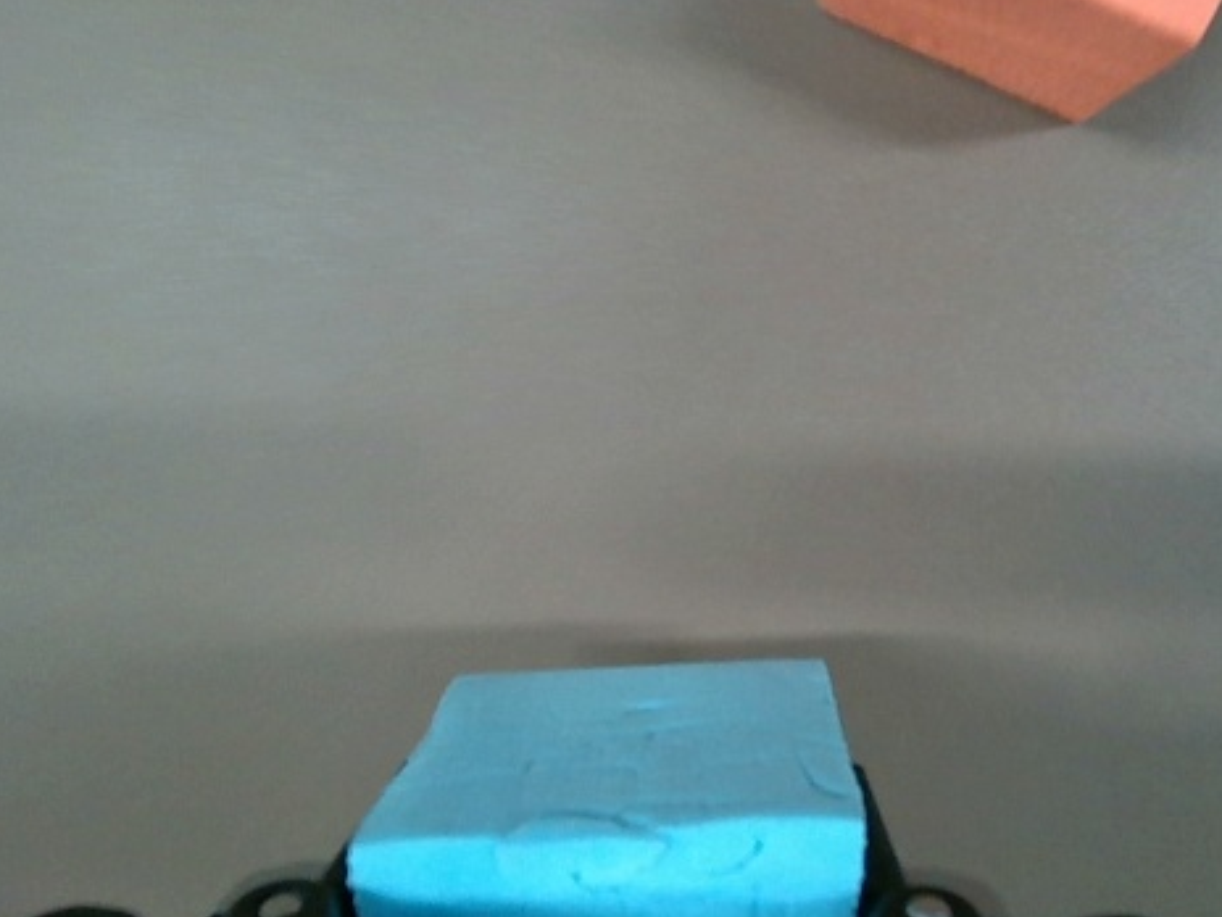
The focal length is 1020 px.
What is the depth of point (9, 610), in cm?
22.9
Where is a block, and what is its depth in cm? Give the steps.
Pixel: (609, 860)
Edge pixels: (348, 865), (862, 865)
Span in the image = 862 - 348 = 514 px
Physical span ≈ 6.0 cm
Distance from the camera = focal length · physical span / span in the image = 1020 · 6.0 / 514 = 11.9 cm
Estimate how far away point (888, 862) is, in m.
0.127
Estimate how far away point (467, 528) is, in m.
0.224
